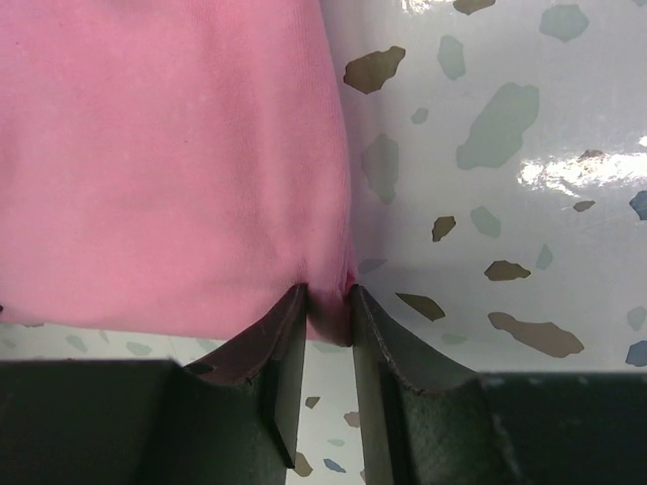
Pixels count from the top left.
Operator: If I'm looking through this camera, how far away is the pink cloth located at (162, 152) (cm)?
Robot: 14.3 cm
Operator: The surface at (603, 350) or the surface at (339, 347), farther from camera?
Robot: the surface at (339, 347)
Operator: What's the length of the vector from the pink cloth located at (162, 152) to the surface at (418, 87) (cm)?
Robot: 9.2 cm
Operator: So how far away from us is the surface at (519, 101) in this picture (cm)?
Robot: 10.9 cm
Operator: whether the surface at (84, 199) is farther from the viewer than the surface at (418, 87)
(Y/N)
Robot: Y
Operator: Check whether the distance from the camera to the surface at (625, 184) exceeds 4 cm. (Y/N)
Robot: Y
